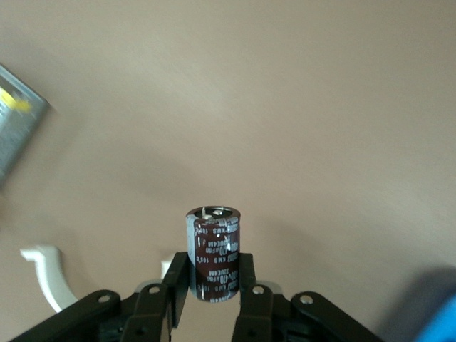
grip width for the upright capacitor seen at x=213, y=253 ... 1.1 inches
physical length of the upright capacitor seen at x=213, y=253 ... 2.1 inches
